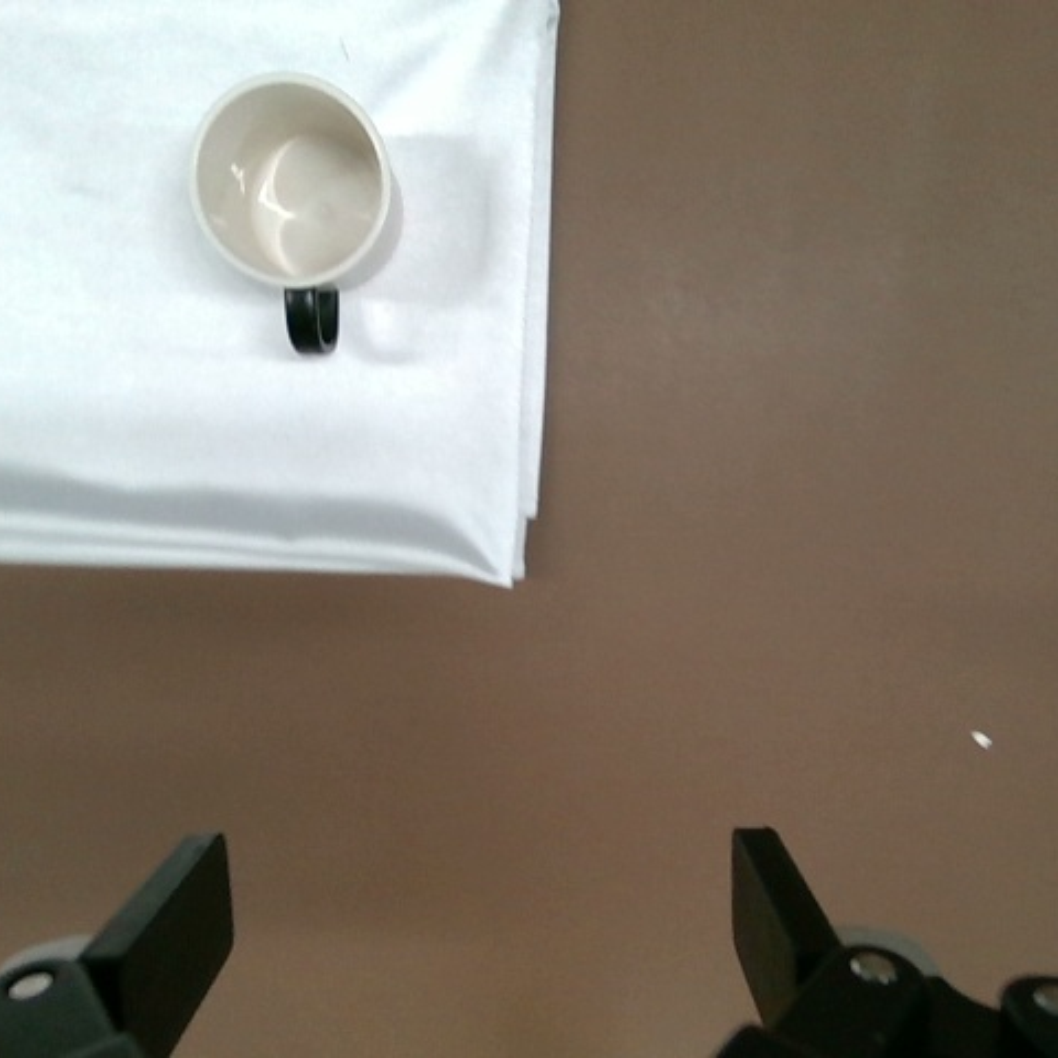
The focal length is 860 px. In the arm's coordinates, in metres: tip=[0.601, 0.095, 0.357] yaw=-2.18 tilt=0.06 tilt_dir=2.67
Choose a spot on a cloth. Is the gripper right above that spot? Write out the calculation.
Cloth: pixel (65, 386)
Spot straight below the gripper: (509, 530)
Gap right in the picture ≈ -0.255 m
Gap up in the picture ≈ 0.088 m
Picture right, in the arm's axes = (cos(yaw), sin(yaw)) = (cos(-2.18), sin(-2.18)) = (-0.572, -0.820)
Picture up, in the arm's axes = (-sin(yaw), cos(yaw)) = (0.820, -0.572)
Move = gap right × picture right + gap up × picture up = -0.255 × (-0.572, -0.820) + 0.088 × (0.820, -0.572) = (0.218, 0.159) m
Target = tip + move = (0.601, 0.095) + (0.218, 0.159) = (0.819, 0.254) m
Distance to move = √(0.218² + 0.159²) = 0.270 m
Lined up (within 0.02 m)? 0.270 ≥ 0.02, so no
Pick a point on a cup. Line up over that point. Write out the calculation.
Cup: pixel (292, 166)
Spot straight below the gripper: (509, 530)
Gap right in the picture ≈ -0.118 m
Gap up in the picture ≈ 0.208 m
Picture right, in the arm's axes = (cos(yaw), sin(yaw)) = (cos(-2.18), sin(-2.18)) = (-0.572, -0.820)
Picture up, in the arm's axes = (-sin(yaw), cos(yaw)) = (0.820, -0.572)
Move = gap right × picture right + gap up × picture up = -0.118 × (-0.572, -0.820) + 0.208 × (0.820, -0.572) = (0.238, -0.022) m
Target = tip + move = (0.601, 0.095) + (0.238, -0.022) = (0.839, 0.073) m
Distance to move = √(0.238² + (-0.022)²) = 0.239 m
Lined up before moving (within 0.02 m)? 0.239 ≥ 0.02, so no
